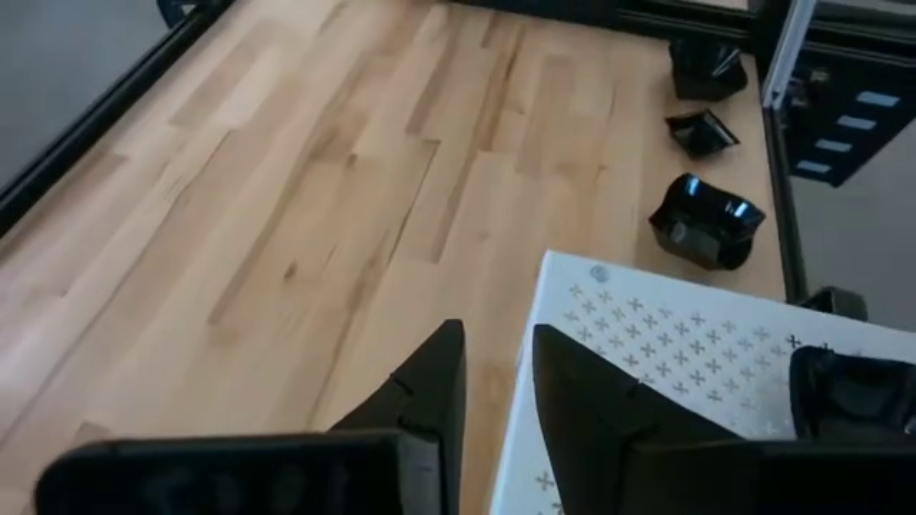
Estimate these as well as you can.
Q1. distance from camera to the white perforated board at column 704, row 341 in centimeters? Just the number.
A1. 23.2

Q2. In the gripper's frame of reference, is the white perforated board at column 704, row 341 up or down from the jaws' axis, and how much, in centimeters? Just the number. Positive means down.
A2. 6.2

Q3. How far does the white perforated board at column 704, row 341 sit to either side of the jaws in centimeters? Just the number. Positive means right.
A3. 11.2

